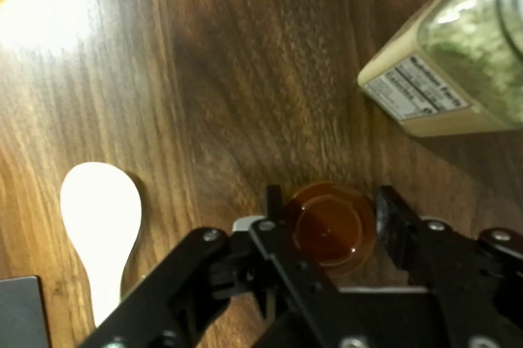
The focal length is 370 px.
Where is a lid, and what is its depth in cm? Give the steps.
Pixel: (328, 209)
Endpoints: (297, 193), (370, 255)
Span in the image = √((370 - 297)² + (255 - 193)²) = 96 px
Actual span ≈ 4.3 cm
Distance = focal length · actual span / span in the image = 370 · 4.3 / 96 = 16.6 cm
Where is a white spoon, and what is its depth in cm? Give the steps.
Pixel: (100, 202)
Endpoints: (75, 249), (139, 229)
Span in the image = √((139 - 75)² + (249 - 229)²) = 67 px
Actual span ≈ 3.2 cm
Distance = focal length · actual span / span in the image = 370 · 3.2 / 67 = 17.7 cm
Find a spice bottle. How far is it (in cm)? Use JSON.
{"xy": [471, 72], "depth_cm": 9.6}
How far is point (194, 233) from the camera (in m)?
0.117
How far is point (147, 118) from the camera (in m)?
0.176
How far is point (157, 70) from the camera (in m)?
0.175
